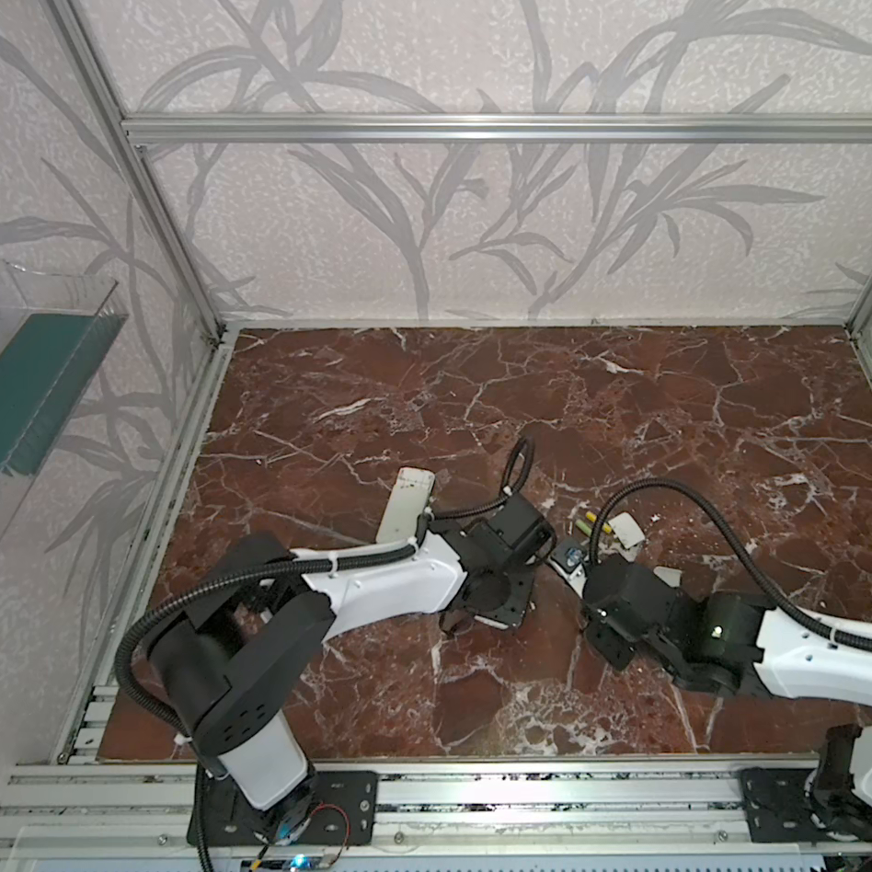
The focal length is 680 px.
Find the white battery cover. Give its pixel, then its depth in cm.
(625, 527), 98.5 cm
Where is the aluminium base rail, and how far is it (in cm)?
(41, 809), 76.9 cm
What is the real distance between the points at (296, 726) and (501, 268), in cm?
76.8
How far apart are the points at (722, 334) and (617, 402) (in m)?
0.26
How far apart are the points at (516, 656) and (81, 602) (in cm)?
59.3
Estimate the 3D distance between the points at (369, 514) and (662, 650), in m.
0.52
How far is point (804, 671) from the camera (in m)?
0.54
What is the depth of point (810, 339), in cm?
123.7
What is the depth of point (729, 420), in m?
1.12
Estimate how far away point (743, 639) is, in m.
0.57
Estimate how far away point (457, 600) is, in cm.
65.3
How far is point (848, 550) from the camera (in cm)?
96.8
